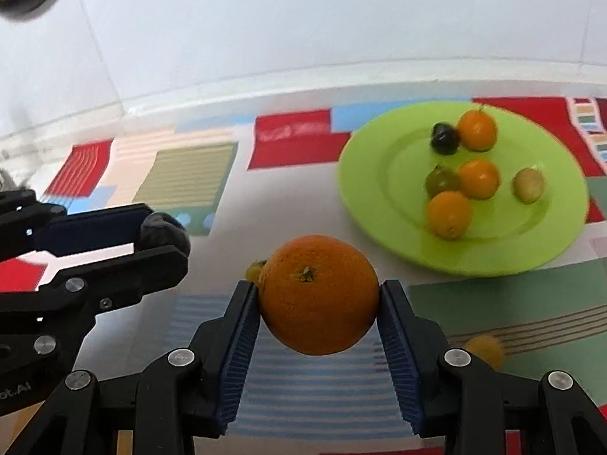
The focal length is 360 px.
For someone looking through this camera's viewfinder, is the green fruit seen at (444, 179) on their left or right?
right

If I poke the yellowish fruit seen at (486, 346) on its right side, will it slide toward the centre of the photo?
yes

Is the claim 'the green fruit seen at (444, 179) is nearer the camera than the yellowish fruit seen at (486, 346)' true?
no

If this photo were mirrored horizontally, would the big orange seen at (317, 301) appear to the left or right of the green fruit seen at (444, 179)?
right

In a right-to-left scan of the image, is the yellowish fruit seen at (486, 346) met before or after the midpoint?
before

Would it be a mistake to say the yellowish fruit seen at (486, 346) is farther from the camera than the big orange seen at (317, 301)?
no

